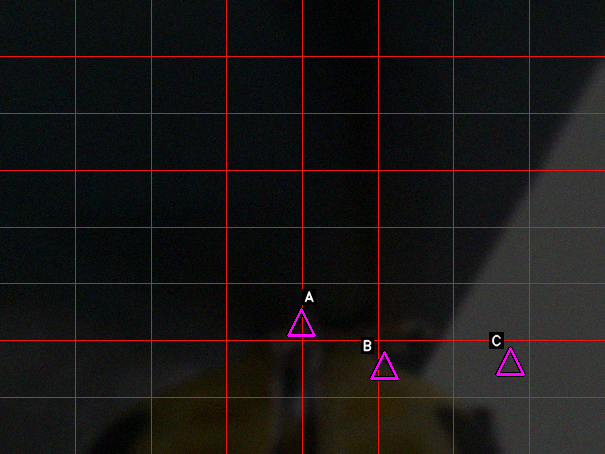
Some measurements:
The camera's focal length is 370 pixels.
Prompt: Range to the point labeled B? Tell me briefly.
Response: It's about 7.6 cm away.

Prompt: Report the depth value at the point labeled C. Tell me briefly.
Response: It's about 57.1 cm away.

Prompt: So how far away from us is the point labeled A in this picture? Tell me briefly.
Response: Approximately 8.1 cm.

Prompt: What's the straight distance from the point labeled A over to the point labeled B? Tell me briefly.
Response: About 1.9 cm.

